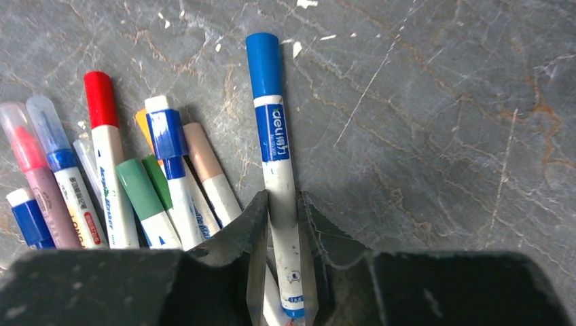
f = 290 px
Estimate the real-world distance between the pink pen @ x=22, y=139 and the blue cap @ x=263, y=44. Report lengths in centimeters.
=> 14.1
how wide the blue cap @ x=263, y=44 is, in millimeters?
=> 16
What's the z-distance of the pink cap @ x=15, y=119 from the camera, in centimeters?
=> 15.8
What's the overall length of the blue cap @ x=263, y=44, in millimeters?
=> 29
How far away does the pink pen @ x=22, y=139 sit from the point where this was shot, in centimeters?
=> 15.9
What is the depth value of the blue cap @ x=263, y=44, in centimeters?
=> 13.8
